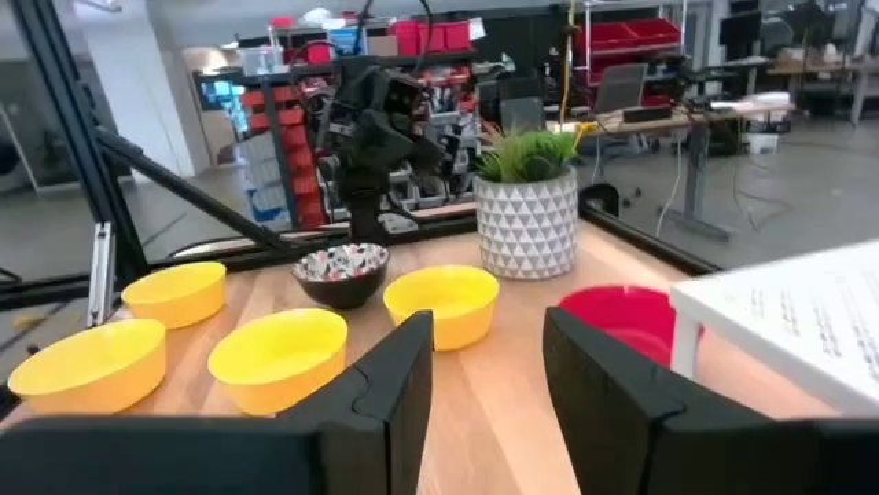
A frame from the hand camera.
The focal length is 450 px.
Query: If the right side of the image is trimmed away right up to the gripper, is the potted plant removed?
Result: Yes
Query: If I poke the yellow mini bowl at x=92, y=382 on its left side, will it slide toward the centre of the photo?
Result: Yes
